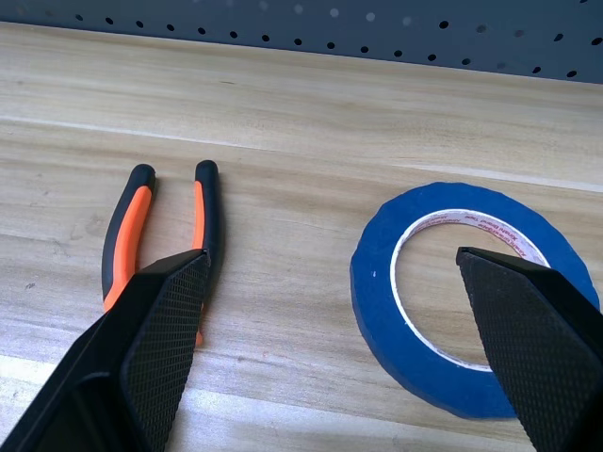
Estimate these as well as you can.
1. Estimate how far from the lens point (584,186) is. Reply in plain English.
22.9 cm or so.
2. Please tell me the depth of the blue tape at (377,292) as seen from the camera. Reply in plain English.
Roughly 17.6 cm.
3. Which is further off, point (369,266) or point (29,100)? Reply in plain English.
Point (29,100) lies farther out.
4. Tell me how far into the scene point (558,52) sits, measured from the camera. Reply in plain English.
It's roughly 25.5 cm from the lens.
